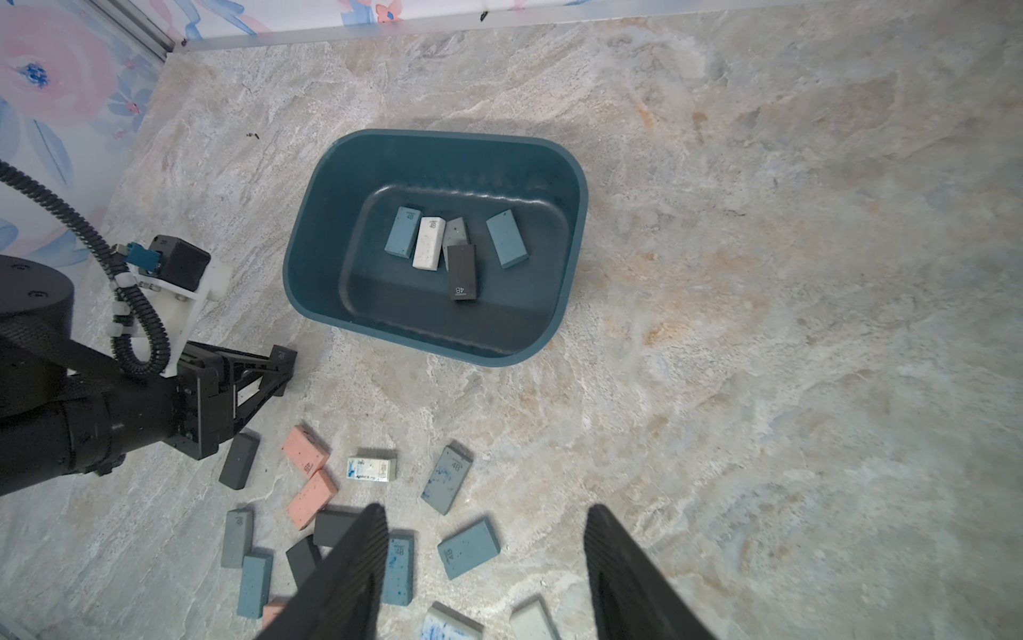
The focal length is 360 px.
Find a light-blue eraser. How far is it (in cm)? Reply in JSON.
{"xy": [502, 225], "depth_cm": 32.0}
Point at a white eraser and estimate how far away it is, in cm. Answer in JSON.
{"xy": [431, 228], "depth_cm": 32.9}
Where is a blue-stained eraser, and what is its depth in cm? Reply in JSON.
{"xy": [467, 550], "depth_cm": 27.5}
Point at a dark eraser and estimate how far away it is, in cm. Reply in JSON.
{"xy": [246, 458], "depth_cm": 34.8}
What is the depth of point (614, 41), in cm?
34.4
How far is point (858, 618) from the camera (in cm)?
21.7
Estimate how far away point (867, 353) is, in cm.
24.3
